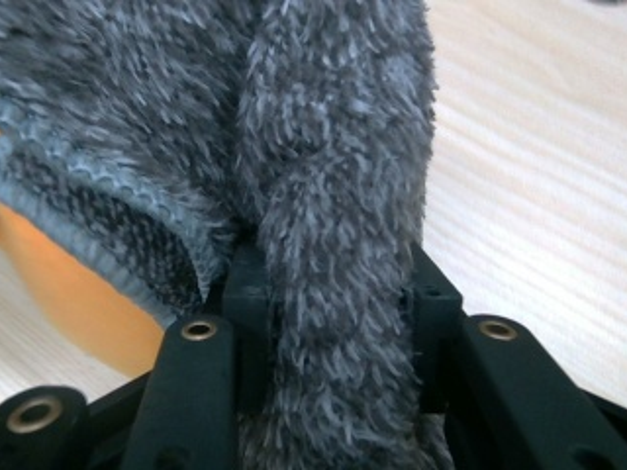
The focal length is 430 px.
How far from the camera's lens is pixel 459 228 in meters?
0.20

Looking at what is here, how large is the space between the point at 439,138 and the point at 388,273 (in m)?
0.16

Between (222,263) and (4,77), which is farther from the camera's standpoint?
(222,263)

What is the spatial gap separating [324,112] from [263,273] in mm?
33

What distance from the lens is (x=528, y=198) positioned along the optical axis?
0.705ft

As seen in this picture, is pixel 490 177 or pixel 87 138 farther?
pixel 490 177

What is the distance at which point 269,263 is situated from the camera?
0.08 m

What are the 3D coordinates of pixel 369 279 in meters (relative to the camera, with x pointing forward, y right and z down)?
(0.076, 0.010, 0.008)

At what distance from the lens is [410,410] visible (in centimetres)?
7.6

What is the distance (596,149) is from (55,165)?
0.25 meters

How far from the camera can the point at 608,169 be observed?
22.5 centimetres

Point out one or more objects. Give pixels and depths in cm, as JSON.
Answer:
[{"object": "grey fuzzy cloth", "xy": [302, 167], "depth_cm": 8.1}]

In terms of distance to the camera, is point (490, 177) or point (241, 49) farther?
point (490, 177)

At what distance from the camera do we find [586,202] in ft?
0.71

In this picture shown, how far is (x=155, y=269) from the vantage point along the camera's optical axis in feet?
0.30

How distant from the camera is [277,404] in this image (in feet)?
0.25

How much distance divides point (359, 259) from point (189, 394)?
37mm

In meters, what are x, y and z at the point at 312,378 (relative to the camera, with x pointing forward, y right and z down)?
(0.074, 0.000, 0.025)
